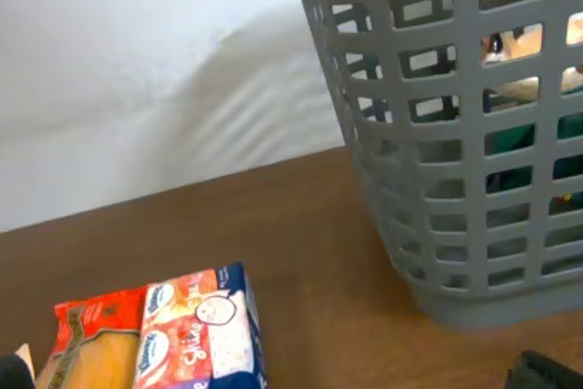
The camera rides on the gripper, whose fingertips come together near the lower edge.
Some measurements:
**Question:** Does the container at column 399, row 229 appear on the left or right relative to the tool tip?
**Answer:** right

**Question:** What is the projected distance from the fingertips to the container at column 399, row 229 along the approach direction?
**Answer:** 0.180 m

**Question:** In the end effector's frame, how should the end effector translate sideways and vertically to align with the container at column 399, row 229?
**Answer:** right 0.070 m and down 0.060 m

